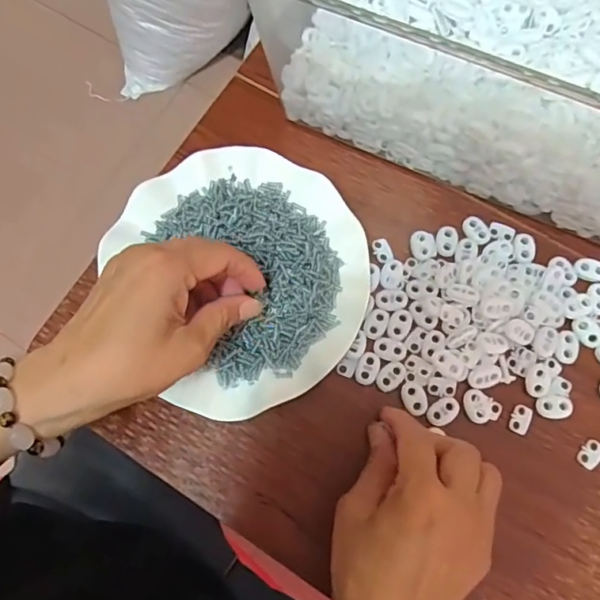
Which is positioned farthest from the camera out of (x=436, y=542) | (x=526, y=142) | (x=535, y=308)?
(x=535, y=308)

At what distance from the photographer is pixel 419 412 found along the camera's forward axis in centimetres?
34.5

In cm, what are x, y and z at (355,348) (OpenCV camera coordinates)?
(3.8, 3.4, 35.6)

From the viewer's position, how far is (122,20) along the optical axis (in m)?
0.929

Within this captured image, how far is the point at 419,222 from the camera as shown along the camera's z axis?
0.401 metres

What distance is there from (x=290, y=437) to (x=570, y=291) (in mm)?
219

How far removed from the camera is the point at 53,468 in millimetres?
451

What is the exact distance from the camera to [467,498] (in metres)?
0.276

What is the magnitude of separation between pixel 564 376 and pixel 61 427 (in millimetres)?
316

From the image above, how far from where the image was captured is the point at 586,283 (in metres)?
0.362

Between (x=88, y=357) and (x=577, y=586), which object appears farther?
(x=577, y=586)

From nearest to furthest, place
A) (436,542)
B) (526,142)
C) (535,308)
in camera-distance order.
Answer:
(436,542), (526,142), (535,308)

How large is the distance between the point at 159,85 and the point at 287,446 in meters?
0.895

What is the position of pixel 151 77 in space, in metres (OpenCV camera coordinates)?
(-0.290, -0.434, 1.003)

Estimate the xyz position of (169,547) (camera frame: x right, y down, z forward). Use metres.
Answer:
(-0.094, 0.179, 0.371)

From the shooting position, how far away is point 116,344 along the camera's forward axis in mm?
267

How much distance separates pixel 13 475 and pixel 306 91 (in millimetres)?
411

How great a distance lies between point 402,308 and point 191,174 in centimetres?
18.2

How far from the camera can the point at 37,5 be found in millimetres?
1270

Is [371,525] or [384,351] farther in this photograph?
[384,351]

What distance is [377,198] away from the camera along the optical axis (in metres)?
0.406

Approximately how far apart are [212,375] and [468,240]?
206 millimetres

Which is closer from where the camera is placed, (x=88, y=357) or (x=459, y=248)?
(x=88, y=357)
